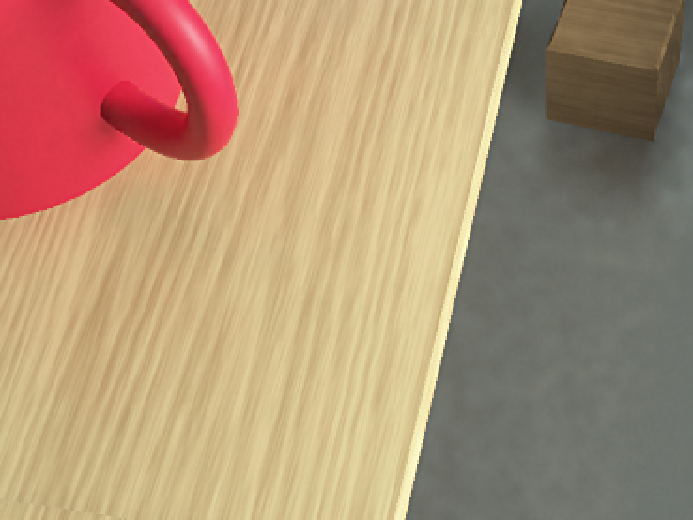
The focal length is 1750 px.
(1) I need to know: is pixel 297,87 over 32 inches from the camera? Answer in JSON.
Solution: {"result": false}
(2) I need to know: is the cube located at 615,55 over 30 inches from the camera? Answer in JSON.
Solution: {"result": false}
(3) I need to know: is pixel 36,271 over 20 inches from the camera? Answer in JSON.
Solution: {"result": false}
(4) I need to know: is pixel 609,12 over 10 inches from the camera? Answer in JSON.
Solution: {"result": true}
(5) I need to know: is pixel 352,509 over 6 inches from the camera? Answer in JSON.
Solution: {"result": true}
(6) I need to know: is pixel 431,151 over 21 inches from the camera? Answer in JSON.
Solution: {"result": false}
